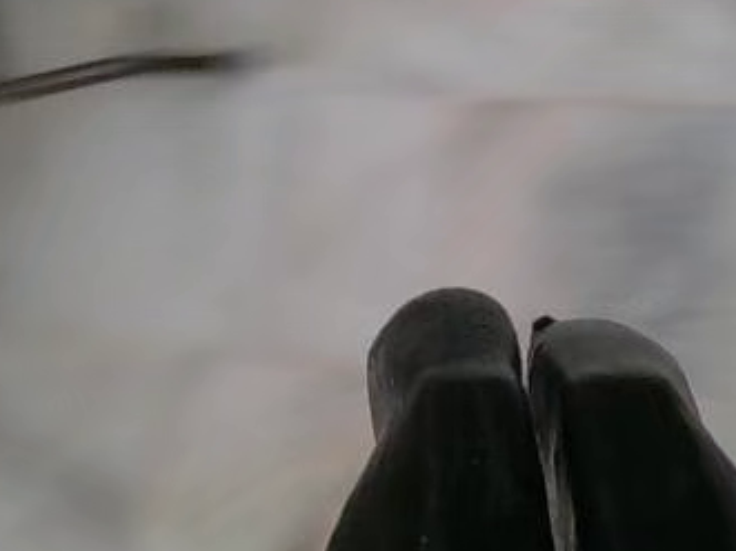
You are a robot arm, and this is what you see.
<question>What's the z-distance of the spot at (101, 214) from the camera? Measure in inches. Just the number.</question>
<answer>36.2</answer>
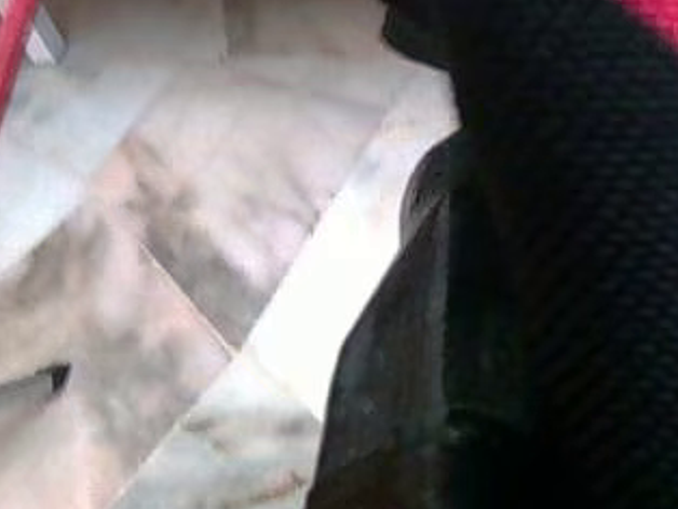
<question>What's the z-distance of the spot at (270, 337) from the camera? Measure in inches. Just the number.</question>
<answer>38.2</answer>
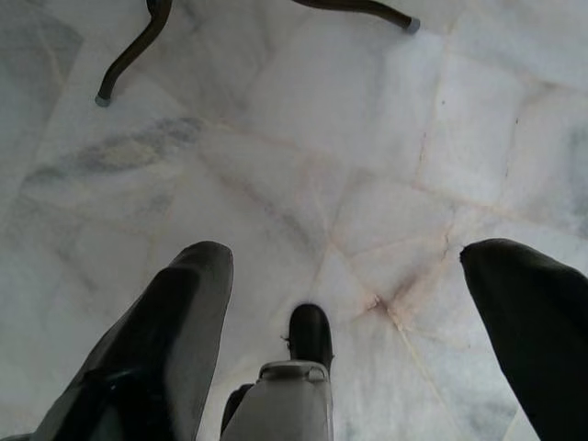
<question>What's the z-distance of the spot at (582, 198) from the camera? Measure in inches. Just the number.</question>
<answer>24.9</answer>
